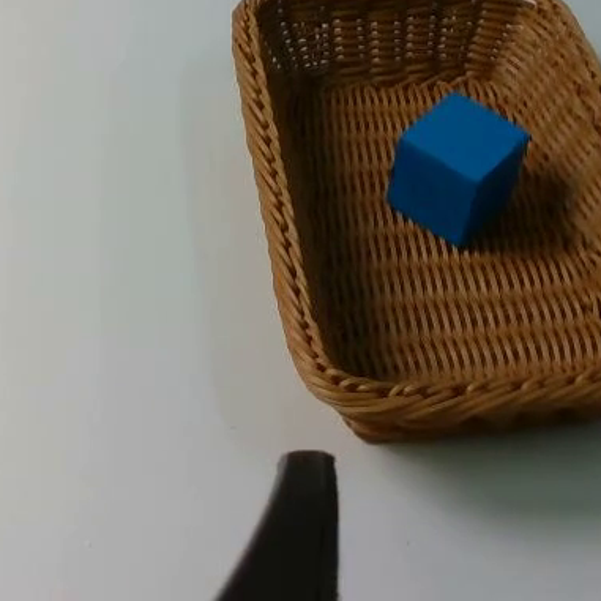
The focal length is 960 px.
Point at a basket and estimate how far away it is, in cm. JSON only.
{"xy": [590, 305], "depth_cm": 49.2}
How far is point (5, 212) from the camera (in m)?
0.527
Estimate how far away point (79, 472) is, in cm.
42.9
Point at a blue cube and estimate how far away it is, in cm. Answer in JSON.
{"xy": [458, 163], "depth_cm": 48.1}
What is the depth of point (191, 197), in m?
0.543
